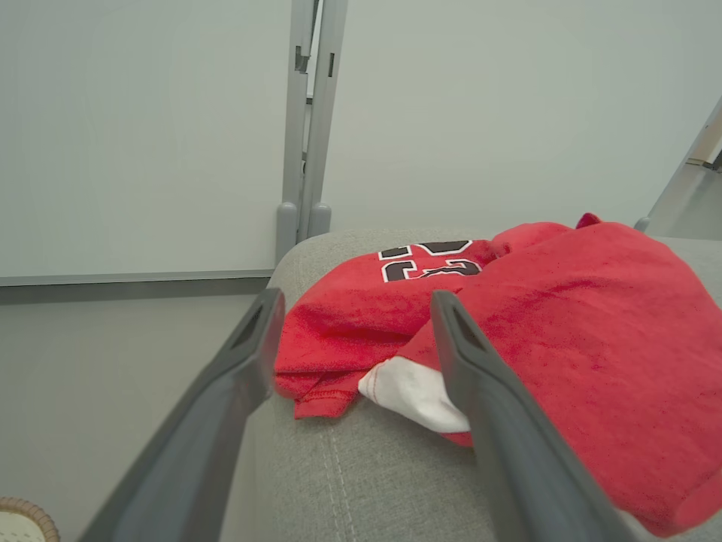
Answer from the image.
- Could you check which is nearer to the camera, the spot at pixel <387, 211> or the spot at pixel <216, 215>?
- the spot at pixel <216, 215>
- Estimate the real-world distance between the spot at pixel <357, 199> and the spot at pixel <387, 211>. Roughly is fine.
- 8 centimeters
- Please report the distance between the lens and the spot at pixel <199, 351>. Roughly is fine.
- 67 centimeters
